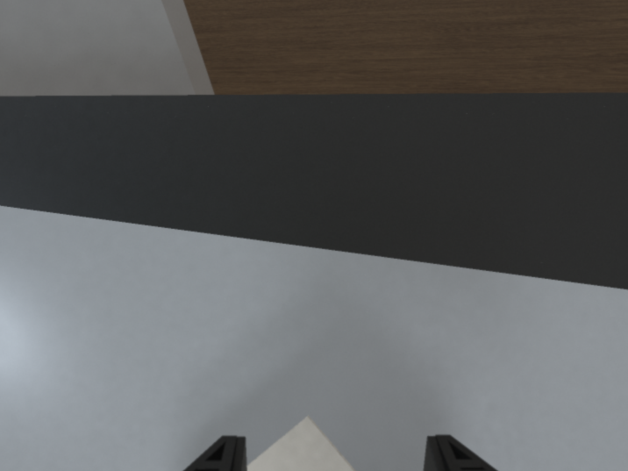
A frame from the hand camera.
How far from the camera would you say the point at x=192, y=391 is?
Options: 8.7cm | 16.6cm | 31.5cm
31.5cm
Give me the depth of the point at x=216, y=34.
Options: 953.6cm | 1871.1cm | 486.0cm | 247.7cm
247.7cm
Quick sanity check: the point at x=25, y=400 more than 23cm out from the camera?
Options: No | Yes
Yes
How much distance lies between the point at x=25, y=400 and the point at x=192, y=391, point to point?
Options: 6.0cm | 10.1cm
10.1cm
